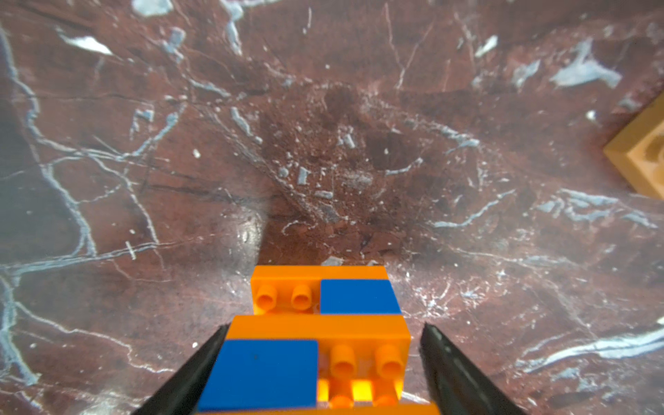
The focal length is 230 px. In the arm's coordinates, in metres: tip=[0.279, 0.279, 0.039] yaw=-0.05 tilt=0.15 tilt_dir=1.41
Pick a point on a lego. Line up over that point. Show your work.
Lego: at (347, 296)
Going straight down, the gripper lands at: (327, 336)
Offset right in the picture: about 0.007 m
Offset up in the picture: about 0.016 m
Picture right, in the arm's axes = (cos(yaw), sin(yaw)) = (cos(-0.05), sin(-0.05)) = (0.999, -0.050)
Picture up, in the arm's axes = (-sin(yaw), cos(yaw)) = (0.050, 0.999)
Move = offset right * picture right + offset up * picture up = 0.007 * (0.999, -0.050) + 0.016 * (0.050, 0.999) = (0.008, 0.016) m
Target = tip + move = (0.279, 0.279) + (0.008, 0.016) = (0.287, 0.295) m
Distance to move = sqrt(0.008^2 + 0.016^2) = 0.018 m
Lined up before moving (within 0.02 m)? 0.018 < 0.02, so yes
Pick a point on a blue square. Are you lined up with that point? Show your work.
Blue square: at (264, 375)
Going straight down, the gripper lands at: (327, 336)
Offset right in the picture: about -0.020 m
Offset up in the picture: about 0.012 m, after correcting for the viewing angle (in raw pixels, the point is below the landing spot)
Picture right, in the arm's axes = (cos(yaw), sin(yaw)) = (cos(-0.05), sin(-0.05)) = (0.999, -0.050)
Picture up, in the arm's axes = (-sin(yaw), cos(yaw)) = (0.050, 0.999)
Move = offset right * picture right + offset up * picture up = -0.020 * (0.999, -0.050) + 0.012 * (0.050, 0.999) = (-0.019, 0.013) m
Target = tip + move = (0.279, 0.279) + (-0.019, 0.013) = (0.260, 0.292) m
Distance to move = sqrt((-0.019)^2 + 0.013^2) = 0.023 m
Lined up (within 0.02 m)? 0.023 >= 0.02, so no
